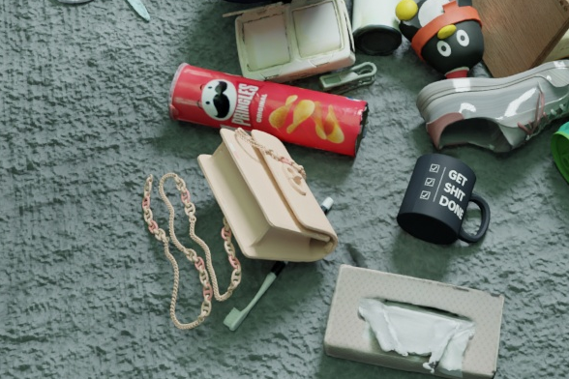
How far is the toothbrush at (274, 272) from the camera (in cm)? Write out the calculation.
Opposite edges: (331, 197), (227, 327)
Actual size parallel to the image plane ≈ 18.6 cm
Size in pixels = √((331 - 227)² + (327 - 197)²) = 166 px
Focal length ≈ 890 px
Distance from the camera = focal length × actual size / size in pixels = 890 × 18.6 / 166 = 99.7 cm
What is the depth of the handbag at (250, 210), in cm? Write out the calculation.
Opposite edges: (169, 315), (333, 227)
Actual size parallel to the image plane ≈ 21.1 cm
Size in pixels = √((333 - 169)² + (315 - 227)²) = 186 px
Distance from the camera = focal length × actual size / size in pixels = 890 × 21.1 / 186 = 101.0 cm
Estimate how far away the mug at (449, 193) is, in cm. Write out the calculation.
Opposite edges: (397, 213), (490, 213)
Actual size parallel to the image plane ≈ 10.5 cm
Size in pixels = 490 - 397 = 93 px
Distance from the camera = focal length × actual size / size in pixels = 890 × 10.5 / 93 = 100.5 cm
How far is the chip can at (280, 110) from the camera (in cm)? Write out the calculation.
Opposite edges: (170, 89), (363, 129)
Actual size parallel to the image plane ≈ 23.7 cm
Size in pixels = √((363 - 170)² + (129 - 89)²) = 197 px
Distance from the camera = focal length × actual size / size in pixels = 890 × 23.7 / 197 = 107.1 cm
